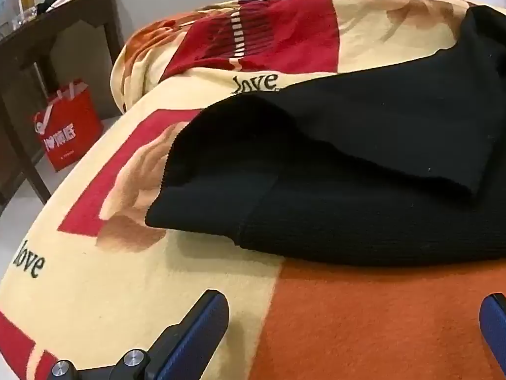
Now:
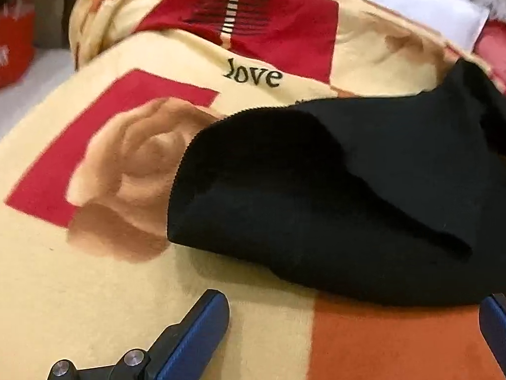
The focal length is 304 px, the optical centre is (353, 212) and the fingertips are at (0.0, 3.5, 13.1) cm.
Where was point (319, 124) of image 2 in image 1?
[267, 102]
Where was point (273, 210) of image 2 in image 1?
[234, 188]
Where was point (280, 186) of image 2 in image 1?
[251, 168]
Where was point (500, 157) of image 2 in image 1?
out of view
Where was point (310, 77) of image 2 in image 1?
[317, 71]
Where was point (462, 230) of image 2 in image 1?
[456, 171]
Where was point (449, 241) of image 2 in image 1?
[442, 187]
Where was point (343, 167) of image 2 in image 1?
[304, 135]
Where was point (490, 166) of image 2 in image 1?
out of view
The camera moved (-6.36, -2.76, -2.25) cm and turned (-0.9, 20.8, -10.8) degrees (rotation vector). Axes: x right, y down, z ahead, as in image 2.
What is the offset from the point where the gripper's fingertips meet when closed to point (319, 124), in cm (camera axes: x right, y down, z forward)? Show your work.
In image 1: (267, 102)
Lens distortion: large, but it has little effect on this depth
Corrected for the turn = (267, 102) rotated by (0.9, -20.8, 10.8) degrees = (157, 47)
Disparity in x = 157 - 319 = -162 px
Pixels from centre = 157 - 353 = -196 px
Depth = (focal length * move right - pixels from centre * move ahead) / disparity = (304 * (-6.36) - (-196) * (-2.25)) / (-162) = (-1933.44 - 441) / (-162) = -2374.44 / (-162) = 14.7 cm
Right of the camera ~ -1.7 cm
Down from the camera ~ -4.4 cm
From the fingertips = (right, down, depth) - fingertips = (-1.7, -4.4, 14.7) - (0.0, 3.5, 13.1) = (-1.7, -7.9, 1.6) cm
Is that point where the fingertips would close? no
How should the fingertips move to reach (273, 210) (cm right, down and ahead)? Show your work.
In image 1: (234, 188)
Lens distortion: small
Corrected for the turn = (234, 188) rotated by (0.9, -20.8, 10.8) degrees = (88, 137)
Disparity in x = 88 - 273 = -185 px
Pixels from centre = 88 - 353 = -265 px
Depth = (focal length * move right - pixels from centre * move ahead) / disparity = (304 * (-6.36) - (-265) * (-2.25)) / (-185) = (-1933.44 - 596.25) / (-185) = -2529.69 / (-185) = 13.7 cm
Right of the camera = (x - centre x) * depth / focal length = (273 - 353) * 13.7 / 304 = -3.6 cm
Down from the camera = (y - centre y) * depth / focal length = (210 - 212) * 13.7 / 304 = -0.1 cm
From the fingertips = (right, down, depth) - fingertips = (-3.6, -0.1, 13.7) - (0.0, 3.5, 13.1) = (-3.6, -3.6, 0.6) cm
Is that point where the fingertips would close? no
